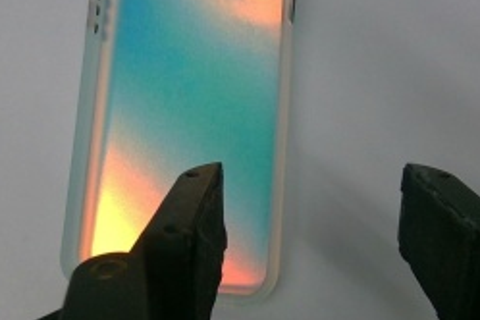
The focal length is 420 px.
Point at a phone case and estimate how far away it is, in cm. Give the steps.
Pixel: (184, 97)
Edge pixels: (80, 107), (286, 119)
Apparent size = √((286 - 80)² + (119 - 107)²) = 206 px
Physical size ≈ 7.6 cm
Distance = focal length · physical size / apparent size = 420 · 7.6 / 206 = 15.5 cm
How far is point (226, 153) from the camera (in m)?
0.147
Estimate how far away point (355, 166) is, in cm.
14.2
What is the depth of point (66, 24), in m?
0.158
